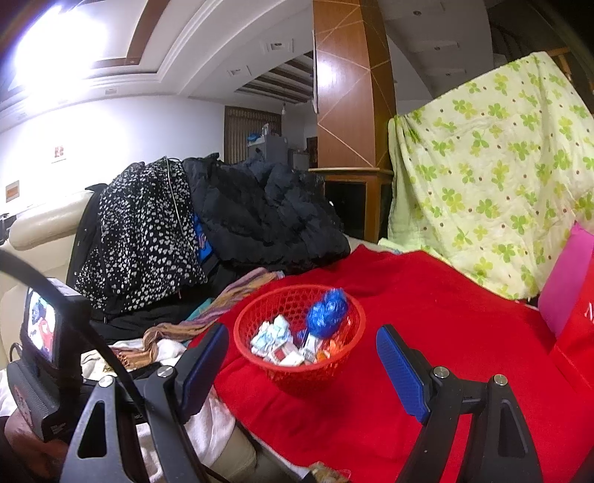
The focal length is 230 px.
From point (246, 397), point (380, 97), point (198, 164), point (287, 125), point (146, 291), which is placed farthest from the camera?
point (287, 125)

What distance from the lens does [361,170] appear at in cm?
108.2

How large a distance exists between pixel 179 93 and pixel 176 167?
13.105 feet

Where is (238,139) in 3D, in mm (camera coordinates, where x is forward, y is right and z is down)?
(4245, -1319, -2601)

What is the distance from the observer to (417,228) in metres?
1.109

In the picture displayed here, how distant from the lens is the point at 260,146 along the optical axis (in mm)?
4251

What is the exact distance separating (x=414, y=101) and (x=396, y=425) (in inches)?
188.54

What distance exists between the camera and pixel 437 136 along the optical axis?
0.919 metres

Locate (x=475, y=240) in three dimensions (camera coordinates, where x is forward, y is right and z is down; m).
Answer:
(0.849, 0.831, -0.104)

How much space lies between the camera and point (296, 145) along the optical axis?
519.1 centimetres

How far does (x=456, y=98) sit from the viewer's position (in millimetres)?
768

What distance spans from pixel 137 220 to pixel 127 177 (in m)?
0.218

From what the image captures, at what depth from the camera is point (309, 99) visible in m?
4.046

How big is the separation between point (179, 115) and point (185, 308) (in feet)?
14.154

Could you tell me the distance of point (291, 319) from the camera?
522mm

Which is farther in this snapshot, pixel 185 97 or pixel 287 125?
pixel 287 125

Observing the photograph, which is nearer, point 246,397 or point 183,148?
point 246,397

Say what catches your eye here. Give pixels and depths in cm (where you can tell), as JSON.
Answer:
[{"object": "red mesh basket", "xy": [256, 357]}, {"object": "crumpled blue wrapper", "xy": [329, 312], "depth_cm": 41.9}, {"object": "green-flowered quilt", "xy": [494, 178]}, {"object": "red blanket", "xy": [464, 320], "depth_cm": 54.1}]
